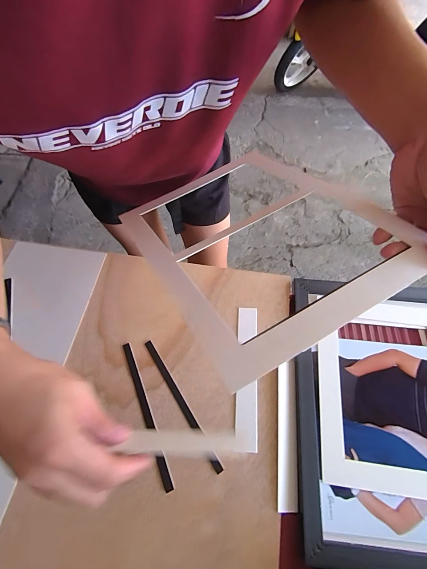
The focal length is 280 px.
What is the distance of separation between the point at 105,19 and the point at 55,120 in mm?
88

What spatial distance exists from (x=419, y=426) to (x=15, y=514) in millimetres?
459

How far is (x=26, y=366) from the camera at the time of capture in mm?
208

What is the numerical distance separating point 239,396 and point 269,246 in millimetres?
1077

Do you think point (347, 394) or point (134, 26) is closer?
point (134, 26)

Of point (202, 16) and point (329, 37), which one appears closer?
point (202, 16)

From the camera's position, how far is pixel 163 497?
11.72 inches

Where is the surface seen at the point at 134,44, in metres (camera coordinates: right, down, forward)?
(-0.059, -0.180, 0.208)

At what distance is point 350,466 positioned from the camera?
1.011 ft

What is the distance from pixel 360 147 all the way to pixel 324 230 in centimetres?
68.2

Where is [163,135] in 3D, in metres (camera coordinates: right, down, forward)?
(-0.056, -0.166, 0.309)

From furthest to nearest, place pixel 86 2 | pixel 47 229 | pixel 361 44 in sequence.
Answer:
1. pixel 47 229
2. pixel 361 44
3. pixel 86 2

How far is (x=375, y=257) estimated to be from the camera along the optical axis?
52.22 inches

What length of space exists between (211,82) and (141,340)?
0.305 metres

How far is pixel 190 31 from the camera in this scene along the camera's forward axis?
0.216 m

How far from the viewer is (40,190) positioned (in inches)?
61.26

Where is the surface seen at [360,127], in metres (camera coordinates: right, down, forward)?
(0.930, -0.992, 1.759)

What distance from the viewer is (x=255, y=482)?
0.990ft

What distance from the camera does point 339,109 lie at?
1784 mm

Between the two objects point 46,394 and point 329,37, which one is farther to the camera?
point 329,37

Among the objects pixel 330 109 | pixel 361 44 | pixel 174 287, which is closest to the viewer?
pixel 361 44

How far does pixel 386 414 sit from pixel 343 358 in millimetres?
76

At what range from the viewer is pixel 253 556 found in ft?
0.902
